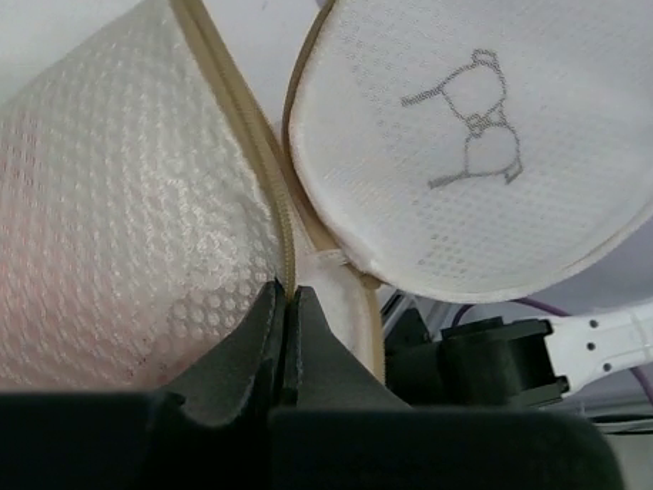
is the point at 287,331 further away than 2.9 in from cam yes
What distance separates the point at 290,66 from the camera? 22.8 in
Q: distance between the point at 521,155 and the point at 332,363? 6.2 in
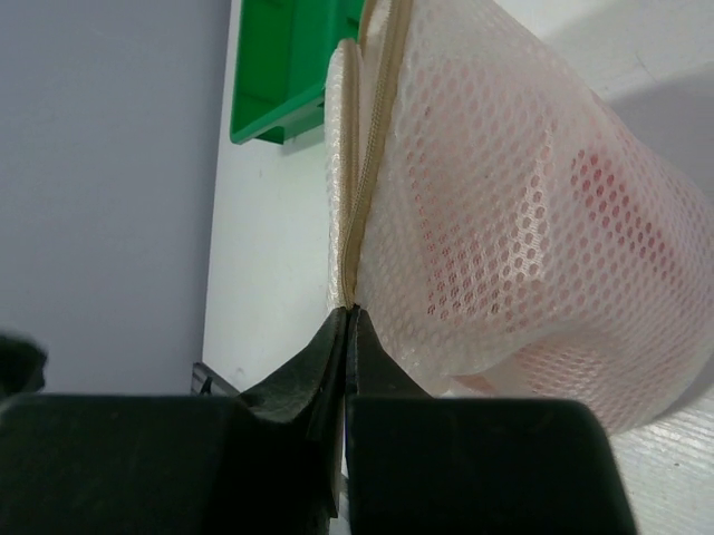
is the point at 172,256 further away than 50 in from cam no
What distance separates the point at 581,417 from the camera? 1.3 in
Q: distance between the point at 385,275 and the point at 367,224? 0.7 in
